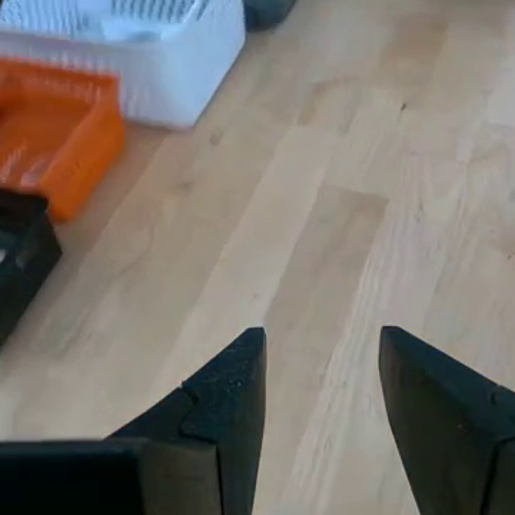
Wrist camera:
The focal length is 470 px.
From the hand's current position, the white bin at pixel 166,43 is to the left.
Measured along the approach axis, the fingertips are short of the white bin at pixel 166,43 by 24.4cm.
